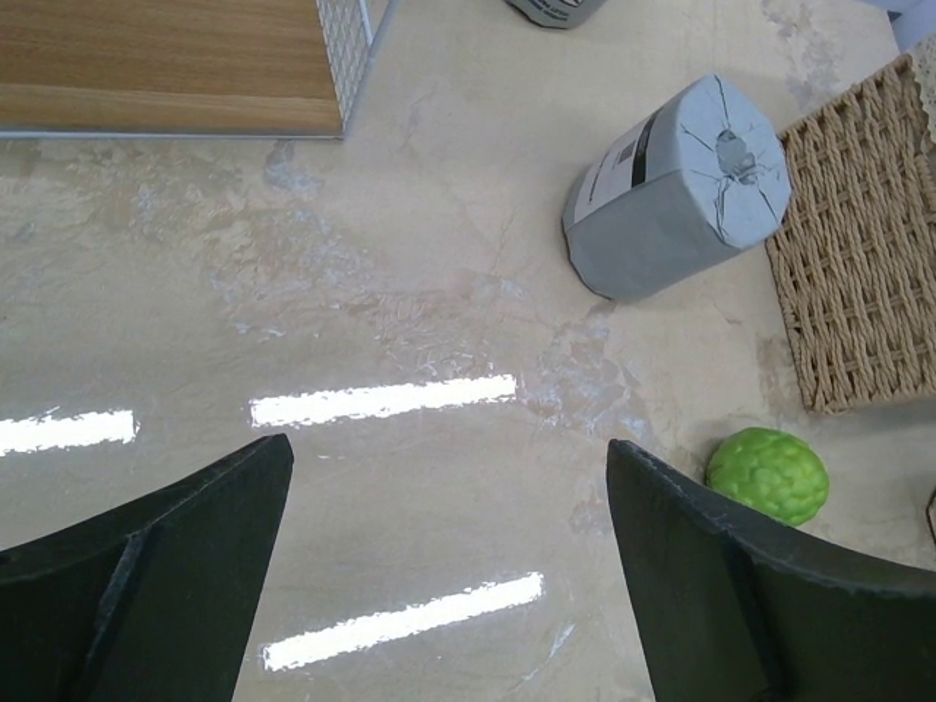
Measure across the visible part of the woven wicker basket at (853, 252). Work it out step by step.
Actual span ≈ 25.0 cm
Edge pixels: (851, 88), (851, 407)
Span in pixels = 407 - 88 = 319 px
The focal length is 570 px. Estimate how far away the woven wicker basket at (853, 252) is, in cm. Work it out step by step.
Depth = focal length * actual span / span in pixels = 570 * 25.0 / 319 = 44.7 cm
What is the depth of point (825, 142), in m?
0.458
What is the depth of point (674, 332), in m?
0.444
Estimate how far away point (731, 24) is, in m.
0.567
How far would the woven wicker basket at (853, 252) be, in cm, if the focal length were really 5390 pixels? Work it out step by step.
Depth = focal length * actual span / span in pixels = 5390 * 25.0 / 319 = 422.4 cm
